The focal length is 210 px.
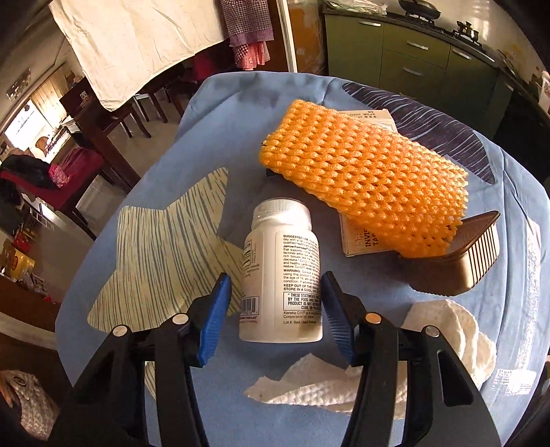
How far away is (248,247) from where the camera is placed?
0.403ft

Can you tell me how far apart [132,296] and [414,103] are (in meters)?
0.39

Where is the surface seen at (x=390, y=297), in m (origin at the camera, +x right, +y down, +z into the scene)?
(0.082, 0.050, 0.126)

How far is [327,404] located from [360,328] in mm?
51

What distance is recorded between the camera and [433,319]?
90 mm

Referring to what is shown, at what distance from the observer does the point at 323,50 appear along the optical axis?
1140 mm

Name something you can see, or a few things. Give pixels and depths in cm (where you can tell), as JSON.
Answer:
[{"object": "orange foam net", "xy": [364, 171]}, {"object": "white carton", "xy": [357, 240], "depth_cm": 13.7}, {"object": "white pill bottle", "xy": [282, 240], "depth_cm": 11.3}, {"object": "blue star-print cloth", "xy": [223, 154], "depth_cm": 22.4}, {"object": "brown plastic tub", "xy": [471, 254]}]

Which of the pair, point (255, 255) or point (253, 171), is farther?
point (253, 171)

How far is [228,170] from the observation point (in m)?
0.21

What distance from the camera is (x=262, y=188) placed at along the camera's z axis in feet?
0.62

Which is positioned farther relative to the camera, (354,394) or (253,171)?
(253,171)

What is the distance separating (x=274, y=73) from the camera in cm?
27.0

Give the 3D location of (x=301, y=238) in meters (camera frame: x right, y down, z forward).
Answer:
(0.016, 0.007, 0.115)

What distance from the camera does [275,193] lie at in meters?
0.18

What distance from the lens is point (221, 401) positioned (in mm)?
109

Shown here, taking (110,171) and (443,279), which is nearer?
(443,279)

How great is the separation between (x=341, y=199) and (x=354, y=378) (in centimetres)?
10.3

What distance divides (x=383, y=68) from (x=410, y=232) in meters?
1.62
